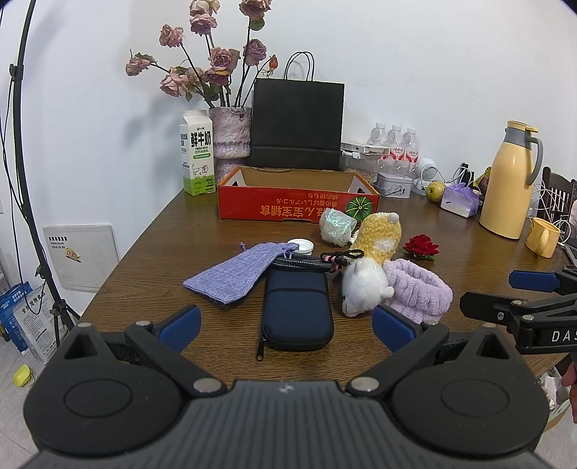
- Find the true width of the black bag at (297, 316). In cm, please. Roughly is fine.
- 7 centimetres
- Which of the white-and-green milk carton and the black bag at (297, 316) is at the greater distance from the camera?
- The white-and-green milk carton
